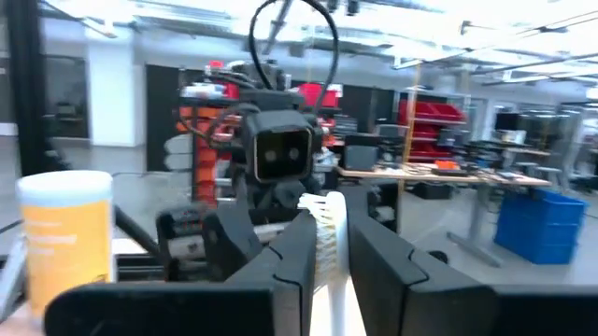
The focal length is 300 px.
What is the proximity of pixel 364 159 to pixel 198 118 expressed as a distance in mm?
1343

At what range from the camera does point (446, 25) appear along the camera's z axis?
4.462 meters

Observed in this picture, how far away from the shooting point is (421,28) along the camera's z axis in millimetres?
4520

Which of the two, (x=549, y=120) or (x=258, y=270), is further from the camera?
(x=549, y=120)

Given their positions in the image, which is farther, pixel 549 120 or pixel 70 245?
pixel 549 120

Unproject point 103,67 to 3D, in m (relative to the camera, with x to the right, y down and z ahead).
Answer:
(-3.036, -1.568, 4.599)

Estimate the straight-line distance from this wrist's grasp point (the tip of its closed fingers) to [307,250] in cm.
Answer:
3.8

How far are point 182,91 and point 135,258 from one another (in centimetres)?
208.5

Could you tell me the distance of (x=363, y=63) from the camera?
201.44 inches

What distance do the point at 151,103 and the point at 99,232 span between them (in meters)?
4.016

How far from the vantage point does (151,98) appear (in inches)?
155.86

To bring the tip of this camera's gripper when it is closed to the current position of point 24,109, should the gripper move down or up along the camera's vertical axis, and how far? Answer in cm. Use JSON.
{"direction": "up", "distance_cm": 11.1}

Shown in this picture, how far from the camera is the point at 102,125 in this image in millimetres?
4729

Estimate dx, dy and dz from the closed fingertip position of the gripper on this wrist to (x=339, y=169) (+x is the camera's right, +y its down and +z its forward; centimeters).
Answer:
(28.6, -1.6, 214.6)

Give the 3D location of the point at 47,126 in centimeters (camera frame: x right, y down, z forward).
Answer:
(-40.9, -6.9, 48.1)

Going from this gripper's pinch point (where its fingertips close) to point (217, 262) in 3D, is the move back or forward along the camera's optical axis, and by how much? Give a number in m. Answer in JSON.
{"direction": "forward", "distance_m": 0.081}

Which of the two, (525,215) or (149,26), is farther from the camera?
(149,26)

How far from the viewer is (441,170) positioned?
8.151 ft

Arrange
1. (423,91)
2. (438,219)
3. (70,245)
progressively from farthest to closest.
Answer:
(423,91) → (438,219) → (70,245)

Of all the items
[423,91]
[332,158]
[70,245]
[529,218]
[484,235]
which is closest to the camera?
[70,245]

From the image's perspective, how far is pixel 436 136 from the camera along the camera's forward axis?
15.844 feet

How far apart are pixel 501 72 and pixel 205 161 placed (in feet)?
17.221

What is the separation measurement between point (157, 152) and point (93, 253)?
12.903ft

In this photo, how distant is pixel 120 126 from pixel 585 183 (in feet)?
24.421

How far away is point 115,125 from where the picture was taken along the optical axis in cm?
475.2

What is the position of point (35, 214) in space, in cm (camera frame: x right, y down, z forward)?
(-35.0, 6.0, 39.4)

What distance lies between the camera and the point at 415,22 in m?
4.481
